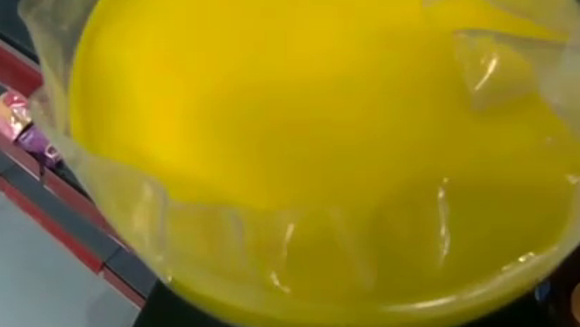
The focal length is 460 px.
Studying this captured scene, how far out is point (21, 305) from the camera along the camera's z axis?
4.019 ft

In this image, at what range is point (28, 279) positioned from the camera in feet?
4.116

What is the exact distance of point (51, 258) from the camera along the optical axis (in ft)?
4.192

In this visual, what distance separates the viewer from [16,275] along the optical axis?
1.262m

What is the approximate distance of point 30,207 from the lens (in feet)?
4.278

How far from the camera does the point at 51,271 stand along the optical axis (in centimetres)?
126.3

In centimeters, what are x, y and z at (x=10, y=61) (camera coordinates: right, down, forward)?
(-25.8, -9.4, 42.2)

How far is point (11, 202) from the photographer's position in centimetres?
135.9

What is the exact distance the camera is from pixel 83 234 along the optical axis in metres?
1.221

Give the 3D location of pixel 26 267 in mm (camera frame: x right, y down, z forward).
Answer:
(-737, 289, 1271)

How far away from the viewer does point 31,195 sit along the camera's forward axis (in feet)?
4.270
